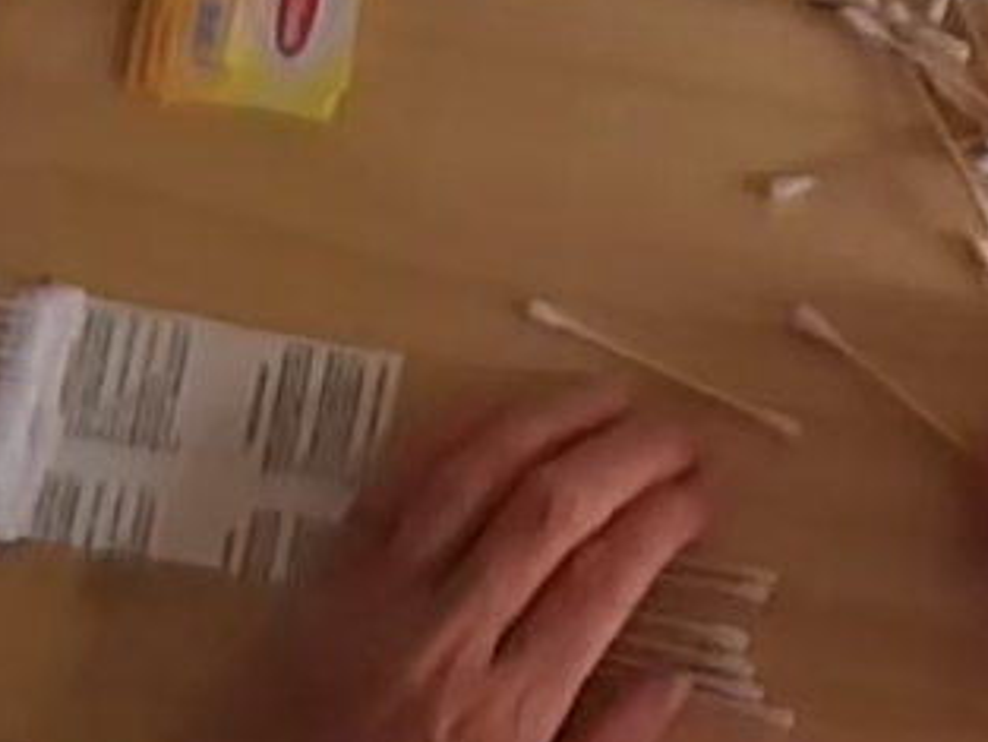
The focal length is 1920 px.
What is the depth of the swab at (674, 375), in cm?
46.8
